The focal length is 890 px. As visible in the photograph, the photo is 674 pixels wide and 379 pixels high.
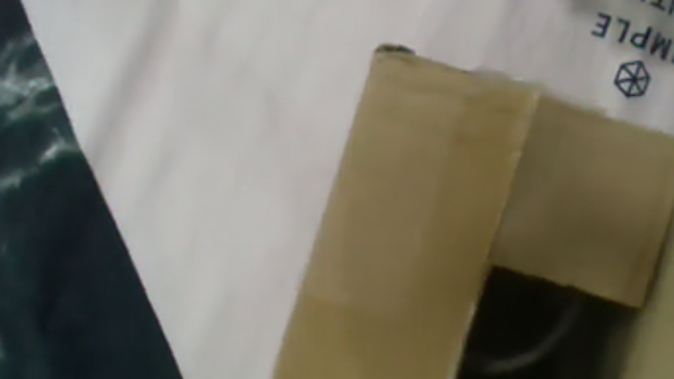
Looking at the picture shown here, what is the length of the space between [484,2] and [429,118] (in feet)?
0.57

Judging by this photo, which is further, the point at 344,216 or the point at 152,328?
the point at 152,328

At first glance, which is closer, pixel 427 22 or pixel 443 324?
pixel 443 324

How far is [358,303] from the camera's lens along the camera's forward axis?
0.27 meters

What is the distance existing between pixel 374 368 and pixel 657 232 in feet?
0.32

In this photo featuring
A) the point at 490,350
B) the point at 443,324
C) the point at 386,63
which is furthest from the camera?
the point at 490,350

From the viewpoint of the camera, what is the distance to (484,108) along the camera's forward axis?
274 mm

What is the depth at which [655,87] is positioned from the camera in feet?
1.37

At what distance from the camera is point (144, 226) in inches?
16.99

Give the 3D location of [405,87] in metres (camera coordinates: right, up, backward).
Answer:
(0.021, 0.032, -0.277)

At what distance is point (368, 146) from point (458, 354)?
6.9 cm

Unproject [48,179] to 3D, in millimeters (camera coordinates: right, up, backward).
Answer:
(-137, 4, -437)

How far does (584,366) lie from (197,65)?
9.11 inches

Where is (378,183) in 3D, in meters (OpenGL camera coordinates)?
(0.013, 0.002, -0.271)

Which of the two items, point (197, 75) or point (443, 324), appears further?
point (197, 75)

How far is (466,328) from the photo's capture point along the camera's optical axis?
255 millimetres

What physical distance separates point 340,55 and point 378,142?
0.17 meters

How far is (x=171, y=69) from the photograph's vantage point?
437 mm

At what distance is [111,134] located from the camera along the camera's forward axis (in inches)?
17.18

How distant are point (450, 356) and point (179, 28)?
24.8 centimetres

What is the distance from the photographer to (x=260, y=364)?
1.384 feet

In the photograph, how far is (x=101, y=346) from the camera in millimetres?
428

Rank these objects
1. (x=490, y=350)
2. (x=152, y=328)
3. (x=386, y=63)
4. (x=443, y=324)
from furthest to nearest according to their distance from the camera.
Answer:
1. (x=152, y=328)
2. (x=490, y=350)
3. (x=386, y=63)
4. (x=443, y=324)
